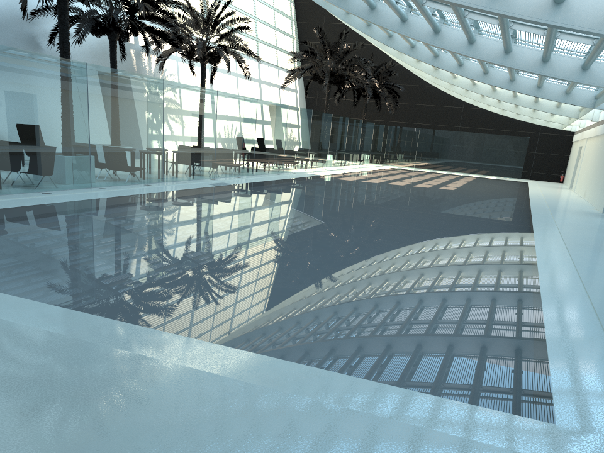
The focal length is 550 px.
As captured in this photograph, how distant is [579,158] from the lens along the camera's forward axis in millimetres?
31748

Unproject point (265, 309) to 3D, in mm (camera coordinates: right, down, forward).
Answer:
(-353, 807, 5298)

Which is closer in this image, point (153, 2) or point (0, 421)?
point (0, 421)

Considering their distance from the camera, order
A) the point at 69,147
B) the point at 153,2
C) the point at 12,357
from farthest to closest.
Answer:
1. the point at 153,2
2. the point at 69,147
3. the point at 12,357

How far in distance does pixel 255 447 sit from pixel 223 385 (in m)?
0.76

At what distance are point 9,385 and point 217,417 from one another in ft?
4.32

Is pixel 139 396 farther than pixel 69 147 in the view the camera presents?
No

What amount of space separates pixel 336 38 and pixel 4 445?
42.1 metres

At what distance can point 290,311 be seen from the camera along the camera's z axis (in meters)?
5.31

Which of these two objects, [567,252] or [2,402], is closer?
[2,402]

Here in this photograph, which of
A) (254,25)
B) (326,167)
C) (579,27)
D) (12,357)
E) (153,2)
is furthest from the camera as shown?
(254,25)

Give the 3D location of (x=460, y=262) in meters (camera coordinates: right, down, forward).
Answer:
(2.44, 0.55, 8.51)

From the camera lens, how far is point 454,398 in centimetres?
369

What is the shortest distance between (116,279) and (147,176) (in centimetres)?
947

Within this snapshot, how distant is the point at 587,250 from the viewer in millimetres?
10432

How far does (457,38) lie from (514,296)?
34.9 feet

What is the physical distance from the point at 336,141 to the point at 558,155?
1692 centimetres

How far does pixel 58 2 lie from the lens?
43.6ft

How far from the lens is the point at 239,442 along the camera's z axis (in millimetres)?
2812

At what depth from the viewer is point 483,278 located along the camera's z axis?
24.7 feet

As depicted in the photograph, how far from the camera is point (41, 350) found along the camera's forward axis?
3.78m

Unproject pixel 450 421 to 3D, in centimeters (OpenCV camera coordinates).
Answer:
(94, 122, 332)

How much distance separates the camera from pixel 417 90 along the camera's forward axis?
40.3 m
